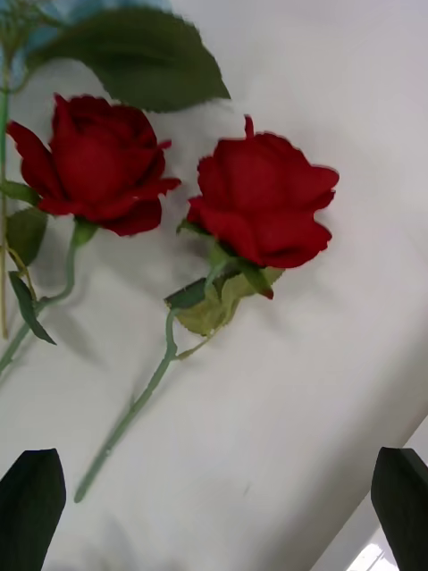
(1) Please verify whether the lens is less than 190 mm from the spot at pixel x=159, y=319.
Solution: No
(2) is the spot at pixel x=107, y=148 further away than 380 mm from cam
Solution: No
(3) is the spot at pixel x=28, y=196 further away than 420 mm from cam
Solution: No
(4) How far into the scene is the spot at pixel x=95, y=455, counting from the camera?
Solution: From the look of it, the spot at pixel x=95, y=455 is 276 mm from the camera.
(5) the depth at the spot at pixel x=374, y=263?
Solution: The depth of the spot at pixel x=374, y=263 is 221 mm.
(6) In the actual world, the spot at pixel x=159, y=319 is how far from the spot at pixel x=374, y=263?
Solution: The actual distance between the spot at pixel x=159, y=319 and the spot at pixel x=374, y=263 is close to 148 mm.
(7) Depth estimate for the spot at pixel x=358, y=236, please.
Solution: The camera sees the spot at pixel x=358, y=236 at a depth of 221 mm.
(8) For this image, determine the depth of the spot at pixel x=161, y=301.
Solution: The spot at pixel x=161, y=301 is at a depth of 249 mm.
